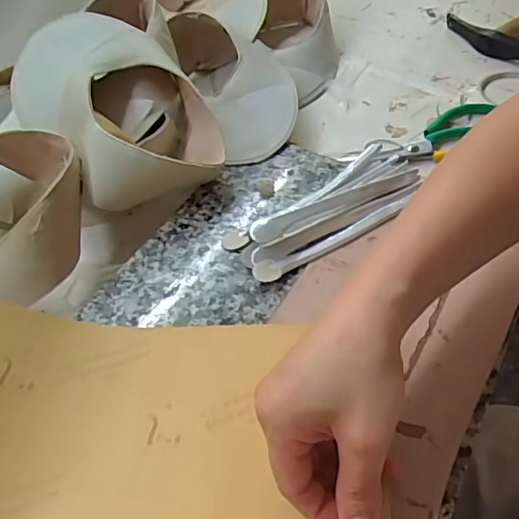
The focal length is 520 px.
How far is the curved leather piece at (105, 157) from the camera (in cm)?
45.6
